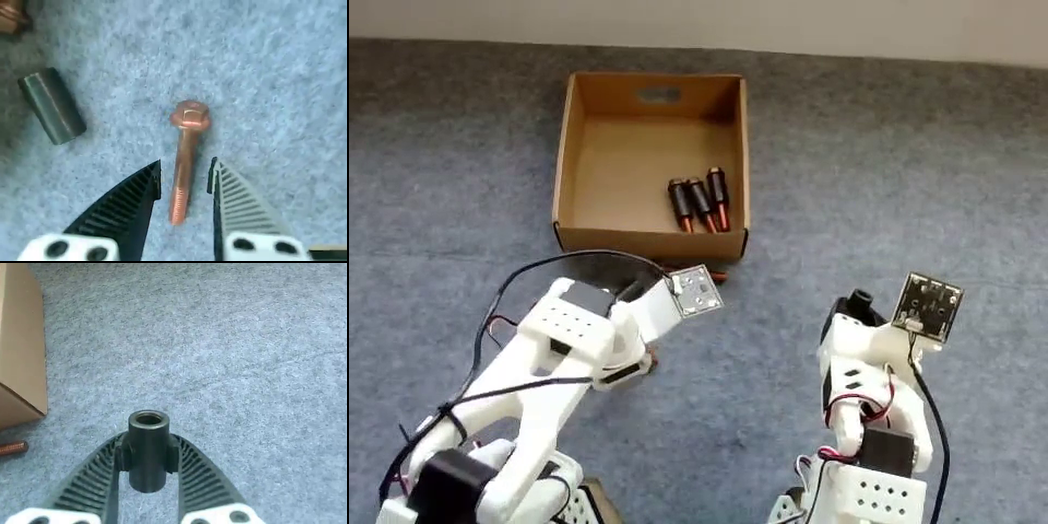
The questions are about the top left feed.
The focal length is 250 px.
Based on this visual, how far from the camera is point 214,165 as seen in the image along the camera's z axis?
0.397ft

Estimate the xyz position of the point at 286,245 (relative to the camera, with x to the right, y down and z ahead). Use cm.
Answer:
(3.4, 3.4, 7.2)

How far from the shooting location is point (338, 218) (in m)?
0.141

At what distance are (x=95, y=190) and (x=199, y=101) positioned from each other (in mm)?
80

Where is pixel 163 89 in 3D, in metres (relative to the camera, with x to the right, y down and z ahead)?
(-0.003, -0.019, 0.118)

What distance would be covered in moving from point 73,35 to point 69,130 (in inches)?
1.70

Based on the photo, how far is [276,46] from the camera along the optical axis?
10.9 centimetres

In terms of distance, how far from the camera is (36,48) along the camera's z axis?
11.3cm

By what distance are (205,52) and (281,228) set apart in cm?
7.5

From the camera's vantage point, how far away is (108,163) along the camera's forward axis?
5.37 inches

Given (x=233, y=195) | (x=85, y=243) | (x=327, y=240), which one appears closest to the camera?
(x=85, y=243)

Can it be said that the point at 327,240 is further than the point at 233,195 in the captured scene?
Yes

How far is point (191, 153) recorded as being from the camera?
126 mm

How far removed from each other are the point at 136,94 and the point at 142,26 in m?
0.031

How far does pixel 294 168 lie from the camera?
13.1 centimetres

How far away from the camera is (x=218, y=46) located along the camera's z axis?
0.358 feet

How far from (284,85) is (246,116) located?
22 mm

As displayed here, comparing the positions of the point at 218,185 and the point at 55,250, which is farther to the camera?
the point at 218,185

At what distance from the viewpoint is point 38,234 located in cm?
15.9

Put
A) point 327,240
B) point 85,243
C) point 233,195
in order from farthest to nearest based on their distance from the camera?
point 327,240 → point 233,195 → point 85,243

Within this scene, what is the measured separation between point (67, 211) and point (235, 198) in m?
0.107

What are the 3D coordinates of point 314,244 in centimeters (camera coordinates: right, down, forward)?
(8.8, 7.0, 14.9)

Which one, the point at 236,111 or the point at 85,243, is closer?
the point at 85,243
